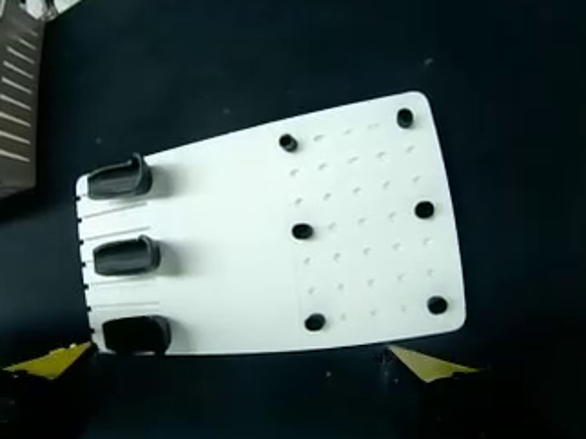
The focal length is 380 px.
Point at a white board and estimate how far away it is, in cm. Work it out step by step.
Position in the image: (238, 285)
Edge pixels: (249, 130), (286, 350)
Apparent span = √((286 - 249)² + (350 - 130)²) = 223 px
Real span ≈ 15.8 cm
Depth = focal length × real span / apparent span = 380 × 15.8 / 223 = 26.9 cm
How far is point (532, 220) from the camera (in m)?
0.201
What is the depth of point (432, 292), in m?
0.218
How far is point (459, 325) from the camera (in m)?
0.208
